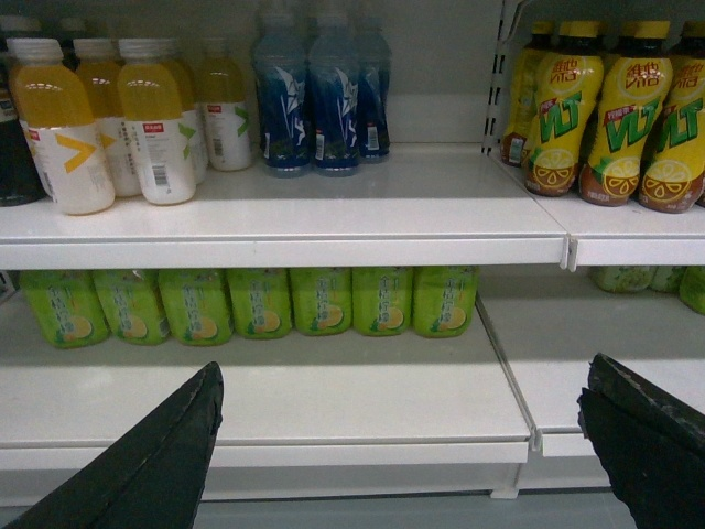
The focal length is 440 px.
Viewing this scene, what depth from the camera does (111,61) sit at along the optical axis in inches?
20.18

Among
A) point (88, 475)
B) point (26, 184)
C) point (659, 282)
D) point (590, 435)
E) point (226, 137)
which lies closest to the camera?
point (88, 475)

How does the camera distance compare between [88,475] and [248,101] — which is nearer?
[88,475]

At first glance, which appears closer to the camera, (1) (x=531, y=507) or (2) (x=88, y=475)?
(2) (x=88, y=475)

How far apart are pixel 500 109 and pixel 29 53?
0.645m

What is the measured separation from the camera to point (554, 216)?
530 mm

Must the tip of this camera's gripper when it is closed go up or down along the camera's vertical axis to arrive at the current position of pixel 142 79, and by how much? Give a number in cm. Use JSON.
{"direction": "up", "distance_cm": 23.4}

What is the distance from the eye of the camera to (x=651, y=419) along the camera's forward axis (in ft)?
0.257

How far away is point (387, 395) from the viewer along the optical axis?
2.076ft

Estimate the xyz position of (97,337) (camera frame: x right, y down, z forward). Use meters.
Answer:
(-0.424, 0.107, 0.713)

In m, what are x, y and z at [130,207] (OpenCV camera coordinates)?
(-0.281, -0.079, 0.541)

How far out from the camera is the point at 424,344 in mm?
722

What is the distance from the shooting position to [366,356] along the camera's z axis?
697mm

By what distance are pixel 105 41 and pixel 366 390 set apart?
1.793ft

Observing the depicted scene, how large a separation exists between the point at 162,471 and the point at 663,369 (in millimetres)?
788

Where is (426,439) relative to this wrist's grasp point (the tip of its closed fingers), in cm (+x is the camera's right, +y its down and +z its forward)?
(7.9, 19.6, 47.6)

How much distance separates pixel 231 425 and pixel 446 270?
0.372 metres

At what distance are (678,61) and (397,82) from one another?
0.378 m

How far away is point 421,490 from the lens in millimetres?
672

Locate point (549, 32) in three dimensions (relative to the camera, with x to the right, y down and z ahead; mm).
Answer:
(259, -327, 599)

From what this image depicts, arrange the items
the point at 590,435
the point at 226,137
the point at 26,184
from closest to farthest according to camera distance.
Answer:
the point at 590,435
the point at 26,184
the point at 226,137

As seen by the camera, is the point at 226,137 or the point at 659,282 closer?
the point at 226,137

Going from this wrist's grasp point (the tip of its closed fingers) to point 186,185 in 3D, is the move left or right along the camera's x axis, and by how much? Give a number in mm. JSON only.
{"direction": "left", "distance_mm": 223}

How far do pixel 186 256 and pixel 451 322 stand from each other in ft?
1.381

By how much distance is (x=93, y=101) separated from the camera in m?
0.508

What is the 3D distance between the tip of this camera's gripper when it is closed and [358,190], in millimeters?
520

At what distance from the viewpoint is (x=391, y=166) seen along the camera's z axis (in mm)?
696
